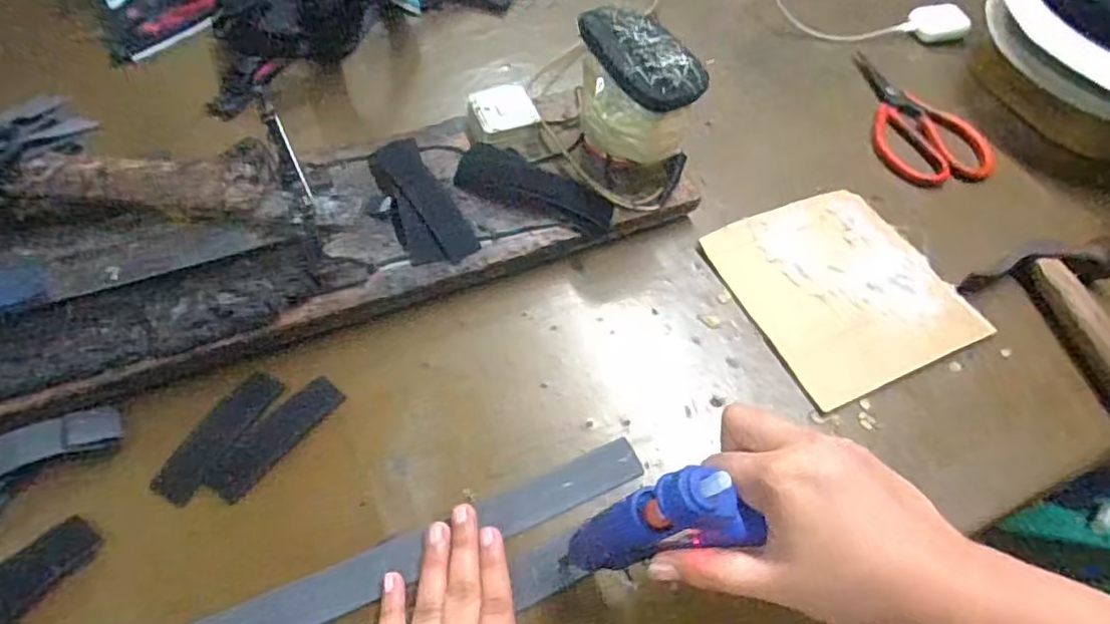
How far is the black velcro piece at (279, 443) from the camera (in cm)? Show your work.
Endpoints: (214, 492), (331, 381)
Real size: about 9.7 cm
Size in pixels = sqrt((331 - 214)^2 + (492 - 381)^2) = 161 px
Focal length: about 620 px
Distance from the camera = focal length * real size / size in pixels = 620 * 9.7 / 161 = 37.4 cm
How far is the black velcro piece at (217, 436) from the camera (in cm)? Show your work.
Endpoints: (269, 375), (163, 497)
Real size: about 9.5 cm
Size in pixels = sqrt((269 - 163)^2 + (497 - 375)^2) = 162 px
Distance from the camera = focal length * real size / size in pixels = 620 * 9.5 / 162 = 36.4 cm
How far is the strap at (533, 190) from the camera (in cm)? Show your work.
Endpoints: (459, 161), (613, 216)
Real size: about 11.7 cm
Size in pixels = sqrt((613 - 459)^2 + (216 - 161)^2) = 164 px
Distance from the camera = focal length * real size / size in pixels = 620 * 11.7 / 164 = 44.2 cm
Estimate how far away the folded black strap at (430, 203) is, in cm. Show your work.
Endpoints: (388, 142), (454, 263)
Real size: about 9.7 cm
Size in pixels = sqrt((454 - 388)^2 + (263 - 142)^2) = 138 px
Distance from the camera = focal length * real size / size in pixels = 620 * 9.7 / 138 = 43.6 cm
